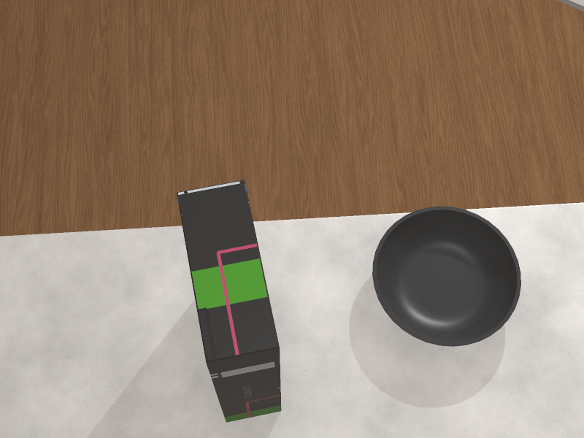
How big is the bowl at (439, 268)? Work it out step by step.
Real size ≈ 11.0 cm
Opposite edges: (394, 223), (499, 328)
Apparent size = √((499 - 394)² + (328 - 223)²) = 148 px
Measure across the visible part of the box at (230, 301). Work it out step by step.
Real size ≈ 4.0 cm
Opposite edges: (196, 308), (268, 294)
Apparent size = √((268 - 196)² + (308 - 294)²) = 73 px
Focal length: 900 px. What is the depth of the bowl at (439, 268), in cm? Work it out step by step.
Depth = focal length · real size / apparent size = 900 · 11.0 / 148 = 66.9 cm
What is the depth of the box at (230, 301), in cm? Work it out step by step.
Depth = focal length · real size / apparent size = 900 · 4.0 / 73 = 49.3 cm
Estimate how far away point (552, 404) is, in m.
0.654
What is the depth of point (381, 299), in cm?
65.8
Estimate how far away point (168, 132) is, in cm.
168.2
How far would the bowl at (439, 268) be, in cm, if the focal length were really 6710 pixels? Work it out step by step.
Depth = focal length · real size / apparent size = 6710 · 11.0 / 148 = 498.7 cm
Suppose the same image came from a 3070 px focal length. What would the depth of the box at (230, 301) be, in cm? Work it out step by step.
Depth = focal length · real size / apparent size = 3070 · 4.0 / 73 = 168.2 cm
